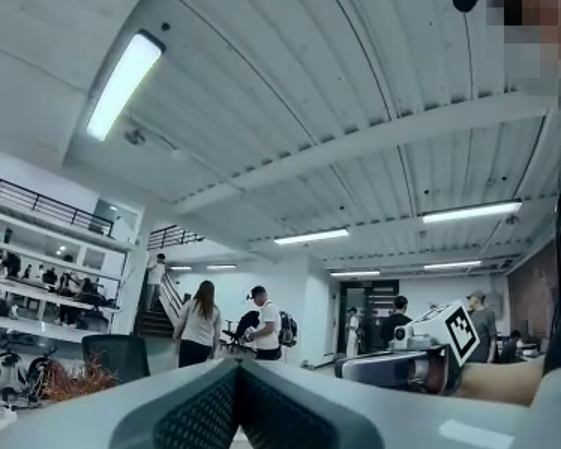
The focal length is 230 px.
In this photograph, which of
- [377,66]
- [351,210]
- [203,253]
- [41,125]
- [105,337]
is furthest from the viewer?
[203,253]

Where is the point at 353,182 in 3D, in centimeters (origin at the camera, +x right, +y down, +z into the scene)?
(91.0, -52.5, 283.7)

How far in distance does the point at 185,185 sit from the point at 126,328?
2287 millimetres

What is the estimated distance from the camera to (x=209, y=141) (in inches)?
90.33

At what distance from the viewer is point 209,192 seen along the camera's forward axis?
120.99 inches

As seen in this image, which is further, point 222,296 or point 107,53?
point 222,296

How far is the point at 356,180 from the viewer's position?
9.193ft

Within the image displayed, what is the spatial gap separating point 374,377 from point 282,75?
6.225ft

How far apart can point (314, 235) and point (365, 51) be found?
240.1cm

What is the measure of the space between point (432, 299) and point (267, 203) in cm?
461.7

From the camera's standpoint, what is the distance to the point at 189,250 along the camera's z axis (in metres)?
4.781

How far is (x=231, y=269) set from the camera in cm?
528.3

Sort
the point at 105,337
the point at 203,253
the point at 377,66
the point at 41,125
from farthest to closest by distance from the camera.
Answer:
the point at 203,253, the point at 41,125, the point at 377,66, the point at 105,337

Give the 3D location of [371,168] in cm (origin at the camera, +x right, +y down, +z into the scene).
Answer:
(103.8, -63.3, 255.9)

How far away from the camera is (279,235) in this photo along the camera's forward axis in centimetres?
463.3

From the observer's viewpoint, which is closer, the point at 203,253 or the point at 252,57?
the point at 252,57

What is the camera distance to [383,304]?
5.203m

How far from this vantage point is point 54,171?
7.028ft

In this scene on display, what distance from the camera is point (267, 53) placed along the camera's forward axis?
1.425 meters

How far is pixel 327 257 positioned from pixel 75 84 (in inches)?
209.35

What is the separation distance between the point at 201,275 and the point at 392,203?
13.716ft

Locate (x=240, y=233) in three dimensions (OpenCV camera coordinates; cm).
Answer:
(-82.8, 18.5, 469.8)

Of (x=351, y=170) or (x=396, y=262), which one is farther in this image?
(x=396, y=262)
